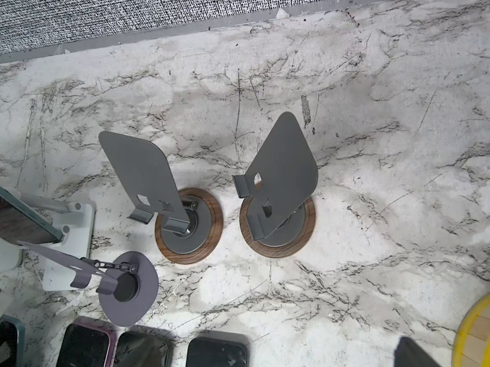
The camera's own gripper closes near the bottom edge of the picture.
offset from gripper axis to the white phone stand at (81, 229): Left: 0.279 m / down: 0.112 m.
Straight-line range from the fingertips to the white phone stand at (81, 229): 0.398 m.
